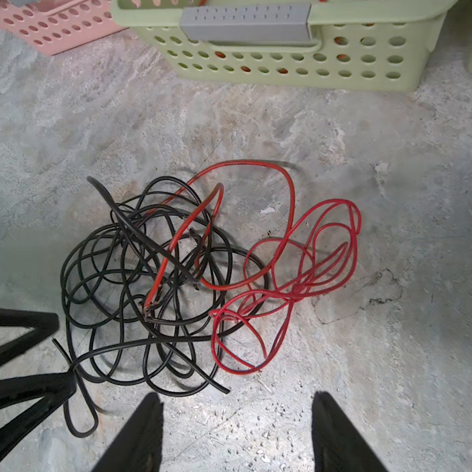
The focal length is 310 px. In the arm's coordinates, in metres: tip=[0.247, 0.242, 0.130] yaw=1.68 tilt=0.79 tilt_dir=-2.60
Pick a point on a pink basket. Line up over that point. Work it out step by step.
Pink basket: pixel (66, 19)
Spot straight below the gripper: (305, 356)
Error right in the image ≈ -0.216 m
Error up in the image ≈ 0.298 m
Image right, in the arm's axes = (cos(yaw), sin(yaw)) = (cos(1.68), sin(1.68)) = (-0.109, 0.994)
Image up, in the arm's axes = (-sin(yaw), cos(yaw)) = (-0.994, -0.109)
Move = error right * image right + error up * image up = -0.216 * (-0.109, 0.994) + 0.298 * (-0.994, -0.109) = (-0.273, -0.247) m
Goal = tip + move = (0.247, 0.242) + (-0.273, -0.247) = (-0.026, -0.005) m
Distance to move = sqrt((-0.273)^2 + (-0.247)^2) = 0.368 m
Lined up before moving (within 0.02 m)? 0.368 >= 0.02, so no
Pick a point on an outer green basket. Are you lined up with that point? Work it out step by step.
Outer green basket: pixel (374, 39)
Spot straight below the gripper: (305, 356)
Error right in the image ≈ 0.058 m
Error up in the image ≈ 0.162 m
Image right, in the arm's axes = (cos(yaw), sin(yaw)) = (cos(1.68), sin(1.68)) = (-0.109, 0.994)
Image up, in the arm's axes = (-sin(yaw), cos(yaw)) = (-0.994, -0.109)
Move = error right * image right + error up * image up = 0.058 * (-0.109, 0.994) + 0.162 * (-0.994, -0.109) = (-0.167, 0.040) m
Goal = tip + move = (0.247, 0.242) + (-0.167, 0.040) = (0.080, 0.282) m
Distance to move = sqrt((-0.167)^2 + 0.040^2) = 0.172 m
Lined up (within 0.02 m)? 0.172 >= 0.02, so no
